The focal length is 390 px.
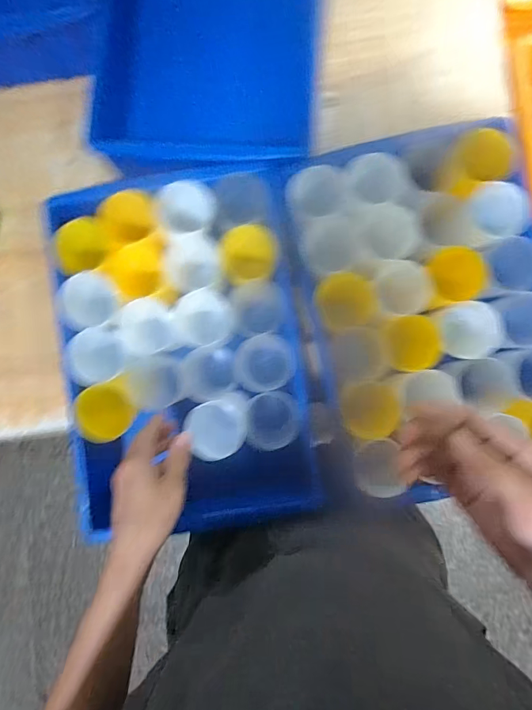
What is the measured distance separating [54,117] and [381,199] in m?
0.48

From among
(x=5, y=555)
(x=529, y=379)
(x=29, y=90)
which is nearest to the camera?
(x=529, y=379)

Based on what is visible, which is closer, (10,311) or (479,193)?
(479,193)

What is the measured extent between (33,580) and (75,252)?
4.274ft

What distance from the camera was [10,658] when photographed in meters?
1.30

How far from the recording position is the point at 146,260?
0.46m

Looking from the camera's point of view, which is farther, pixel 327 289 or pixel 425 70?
pixel 425 70

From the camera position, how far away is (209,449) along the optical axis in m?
0.43

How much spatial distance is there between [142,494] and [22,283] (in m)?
0.40

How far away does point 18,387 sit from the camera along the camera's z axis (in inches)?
22.12

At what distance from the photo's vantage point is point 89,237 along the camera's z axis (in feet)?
1.50

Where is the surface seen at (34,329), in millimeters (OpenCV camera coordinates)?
(-341, -37, 572)

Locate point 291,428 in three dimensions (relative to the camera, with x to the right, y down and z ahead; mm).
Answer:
(28, 84, 442)

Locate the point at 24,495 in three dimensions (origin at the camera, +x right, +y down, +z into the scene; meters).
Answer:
(-0.807, 0.468, 1.299)

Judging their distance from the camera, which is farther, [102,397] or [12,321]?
[12,321]

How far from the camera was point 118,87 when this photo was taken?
54.1 cm

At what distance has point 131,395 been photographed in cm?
44.9

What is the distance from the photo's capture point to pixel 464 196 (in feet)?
1.46

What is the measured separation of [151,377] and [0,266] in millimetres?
316

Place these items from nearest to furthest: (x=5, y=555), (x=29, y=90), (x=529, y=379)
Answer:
(x=529, y=379) → (x=29, y=90) → (x=5, y=555)

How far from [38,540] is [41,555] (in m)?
0.05

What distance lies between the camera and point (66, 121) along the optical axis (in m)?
0.58

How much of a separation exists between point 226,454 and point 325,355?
0.519 ft
